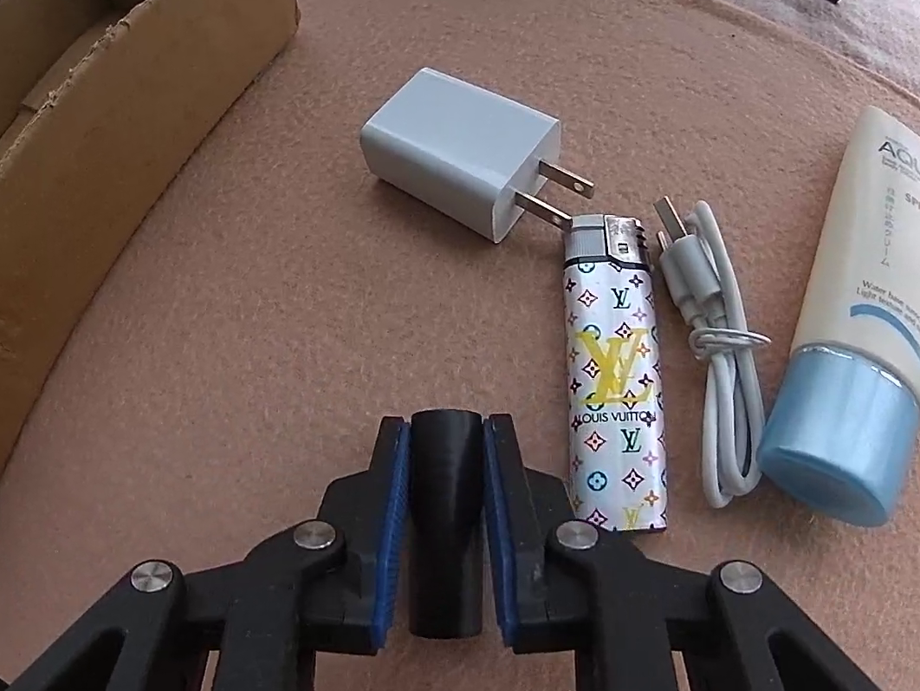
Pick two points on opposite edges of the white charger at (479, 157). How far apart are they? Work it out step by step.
Real size ≈ 3.7 cm
Opposite edges: (447, 215), (512, 100)
Apparent size = sqrt((512 - 447)^2 + (215 - 100)^2) = 132 px
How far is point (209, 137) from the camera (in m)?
0.182
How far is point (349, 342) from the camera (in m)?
0.142
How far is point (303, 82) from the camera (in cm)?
18.8
